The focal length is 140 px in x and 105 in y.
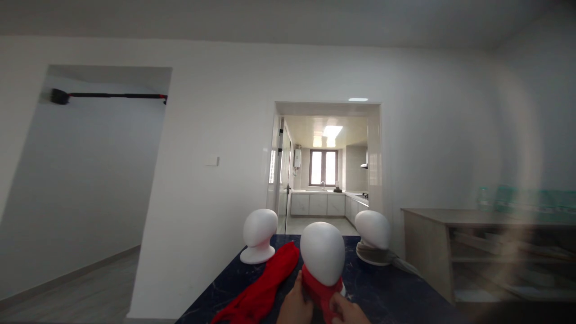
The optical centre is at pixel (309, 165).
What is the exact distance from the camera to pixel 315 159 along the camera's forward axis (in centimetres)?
484.4

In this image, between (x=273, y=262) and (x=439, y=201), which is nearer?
(x=273, y=262)

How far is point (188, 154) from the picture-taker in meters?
1.067

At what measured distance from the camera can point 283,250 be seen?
0.740 meters

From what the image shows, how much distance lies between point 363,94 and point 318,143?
9.875 ft

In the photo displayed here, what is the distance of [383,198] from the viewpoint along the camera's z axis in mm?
1087

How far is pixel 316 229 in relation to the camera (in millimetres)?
529

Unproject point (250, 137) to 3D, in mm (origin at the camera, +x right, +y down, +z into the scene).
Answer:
(-452, -286, 1077)

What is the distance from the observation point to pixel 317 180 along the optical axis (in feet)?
15.428

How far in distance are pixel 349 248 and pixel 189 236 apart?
1.088 metres

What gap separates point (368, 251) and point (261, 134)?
3.845 feet

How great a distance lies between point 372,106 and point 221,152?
124.3 cm

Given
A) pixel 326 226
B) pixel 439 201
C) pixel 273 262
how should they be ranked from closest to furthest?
pixel 326 226, pixel 273 262, pixel 439 201

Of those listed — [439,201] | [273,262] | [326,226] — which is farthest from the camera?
[439,201]

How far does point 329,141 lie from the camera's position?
4276 mm

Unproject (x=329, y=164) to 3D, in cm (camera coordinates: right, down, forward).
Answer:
(67.6, -9.5, 477.0)

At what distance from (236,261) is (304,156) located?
3.957 m

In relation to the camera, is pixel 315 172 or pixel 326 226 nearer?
pixel 326 226

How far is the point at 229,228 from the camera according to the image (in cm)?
100.0

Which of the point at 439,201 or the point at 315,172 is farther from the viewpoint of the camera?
the point at 315,172

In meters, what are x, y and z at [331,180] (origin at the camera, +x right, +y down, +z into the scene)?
(0.713, 0.607, 4.684)

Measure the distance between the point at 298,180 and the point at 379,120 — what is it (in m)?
3.510

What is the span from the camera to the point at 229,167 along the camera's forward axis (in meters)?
1.048
